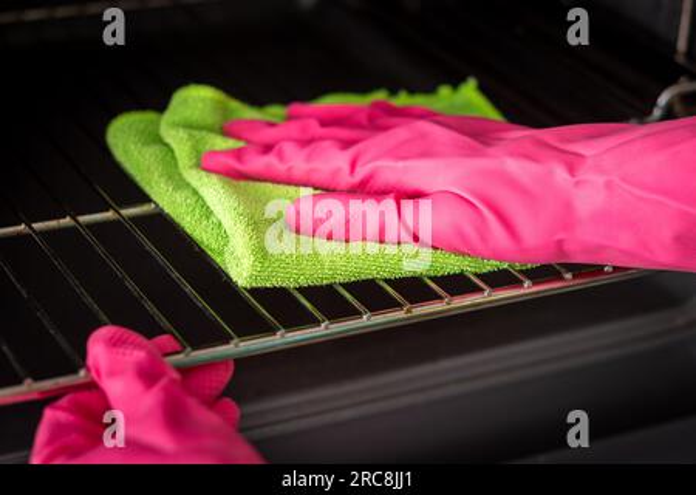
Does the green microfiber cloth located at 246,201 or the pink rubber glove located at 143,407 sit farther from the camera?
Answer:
The green microfiber cloth.
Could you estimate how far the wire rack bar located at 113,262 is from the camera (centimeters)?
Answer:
About 95.5 cm.
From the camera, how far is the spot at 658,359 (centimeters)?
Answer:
About 103.6 cm.
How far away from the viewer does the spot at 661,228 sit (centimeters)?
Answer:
About 90.9 cm.
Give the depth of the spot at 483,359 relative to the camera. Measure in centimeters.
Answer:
About 101.0 cm.
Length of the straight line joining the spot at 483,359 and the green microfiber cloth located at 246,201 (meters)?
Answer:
About 0.159 m.
